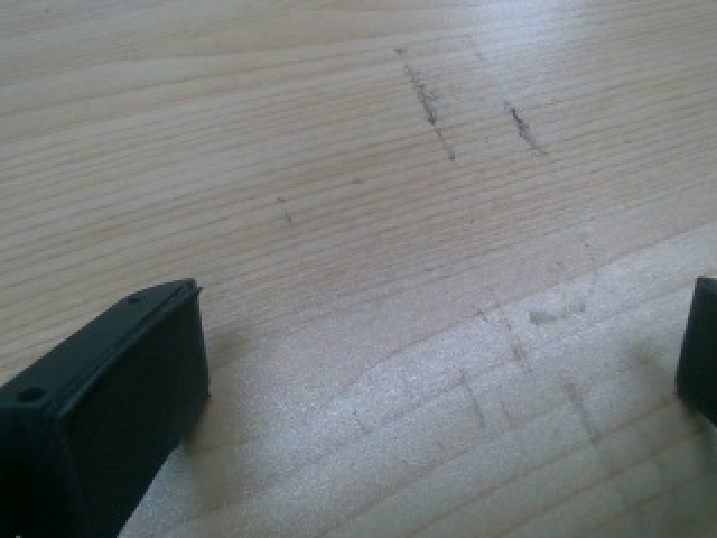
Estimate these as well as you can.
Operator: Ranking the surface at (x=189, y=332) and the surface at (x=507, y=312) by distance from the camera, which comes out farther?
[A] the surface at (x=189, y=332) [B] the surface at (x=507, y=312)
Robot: B
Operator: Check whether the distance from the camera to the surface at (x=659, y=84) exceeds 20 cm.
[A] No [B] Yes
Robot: A
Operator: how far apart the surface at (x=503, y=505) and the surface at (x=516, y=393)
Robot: 2.1 cm
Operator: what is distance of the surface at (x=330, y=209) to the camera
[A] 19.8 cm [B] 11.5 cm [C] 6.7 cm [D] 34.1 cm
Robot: B
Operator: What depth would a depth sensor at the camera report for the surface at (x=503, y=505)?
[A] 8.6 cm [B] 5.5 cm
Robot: A
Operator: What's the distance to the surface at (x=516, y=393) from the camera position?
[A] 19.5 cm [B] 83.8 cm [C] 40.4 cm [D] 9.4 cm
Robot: D
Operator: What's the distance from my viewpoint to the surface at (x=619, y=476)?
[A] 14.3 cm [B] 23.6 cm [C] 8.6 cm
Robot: C
